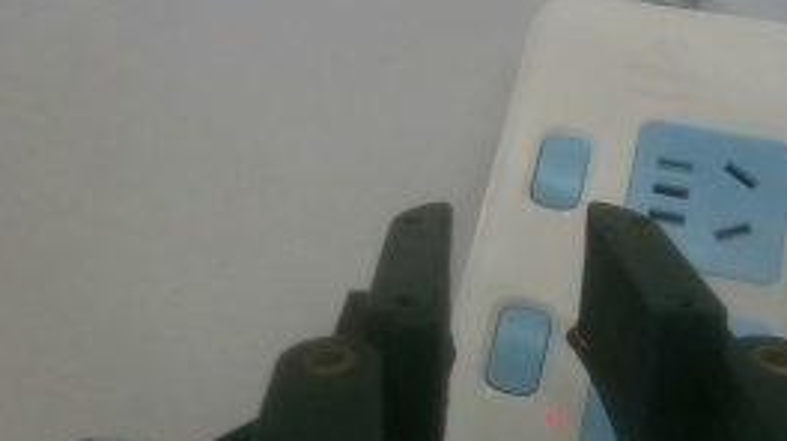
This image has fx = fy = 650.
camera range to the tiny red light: 133 mm.
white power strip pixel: x=663, y=90
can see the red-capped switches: Nope.
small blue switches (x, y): x=517, y=350
